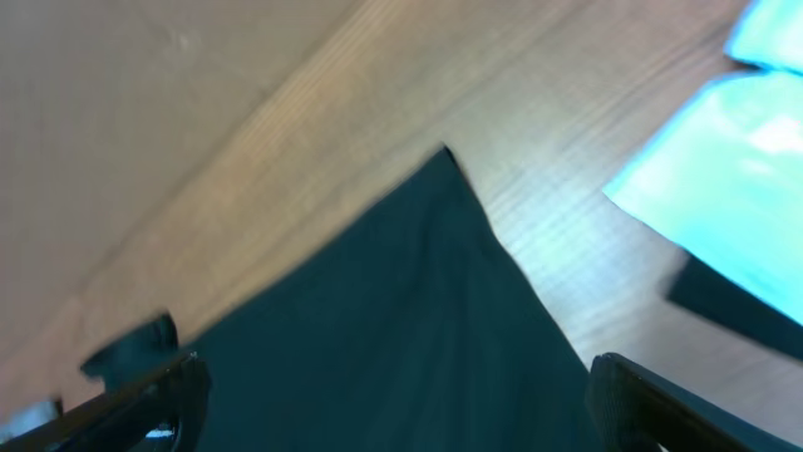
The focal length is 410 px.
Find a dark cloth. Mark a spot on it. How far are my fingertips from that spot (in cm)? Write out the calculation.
Where the fingertips would meet: pixel (397, 374), depth ≈ 9.5 cm
Dark cloth: pixel (704, 290), depth ≈ 26.5 cm
Forward = object depth - fingertip depth = 26.5 - 9.5 = 17.0 cm
Right of the fingertips ≈ 20.2 cm
Down from the fingertips ≈ 0.9 cm
Distance = √(forward² + right² + down²) = √(17.0² + 20.2² + 0.9²) = 26.4 cm
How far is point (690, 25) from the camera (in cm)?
29.0
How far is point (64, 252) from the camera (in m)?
0.523
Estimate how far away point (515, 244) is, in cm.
32.5
